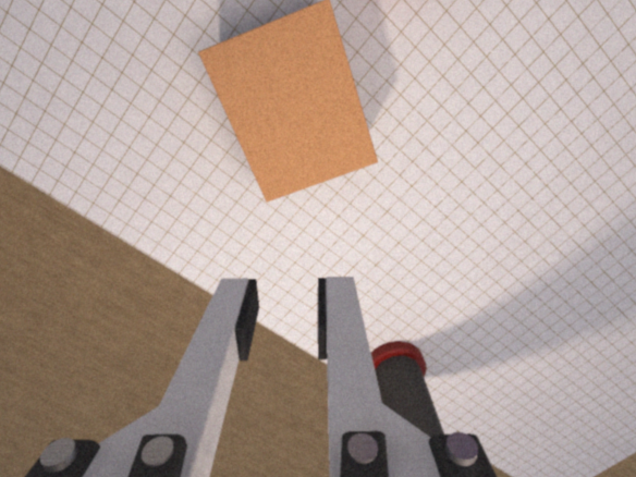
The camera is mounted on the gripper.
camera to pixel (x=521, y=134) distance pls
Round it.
45 cm
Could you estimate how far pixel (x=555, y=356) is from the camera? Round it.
61 cm
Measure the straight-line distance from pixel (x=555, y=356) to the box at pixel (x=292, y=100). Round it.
57 cm
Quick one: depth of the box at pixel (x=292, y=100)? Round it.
33 cm
